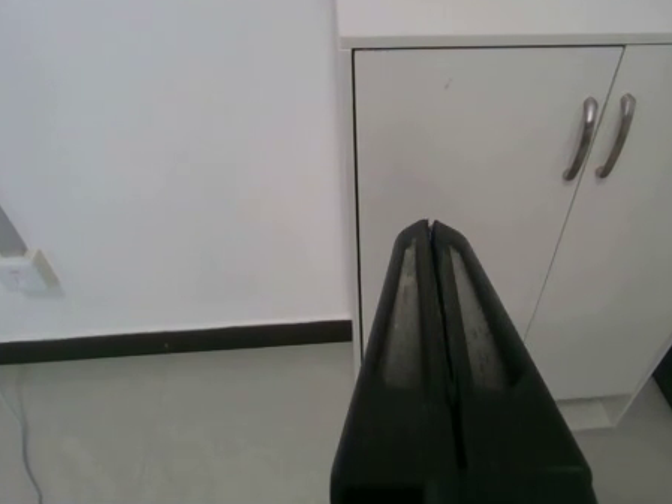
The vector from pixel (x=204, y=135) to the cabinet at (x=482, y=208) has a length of 41.7 cm.
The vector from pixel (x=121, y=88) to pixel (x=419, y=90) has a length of 44.2 cm.
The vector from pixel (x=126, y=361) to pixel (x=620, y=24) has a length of 99.5 cm.
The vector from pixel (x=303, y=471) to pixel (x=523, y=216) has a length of 60.6 cm.
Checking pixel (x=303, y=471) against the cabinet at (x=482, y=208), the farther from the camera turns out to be pixel (x=303, y=471).
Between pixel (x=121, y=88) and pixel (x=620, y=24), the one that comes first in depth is pixel (x=620, y=24).
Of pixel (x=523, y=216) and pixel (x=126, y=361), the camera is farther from pixel (x=126, y=361).
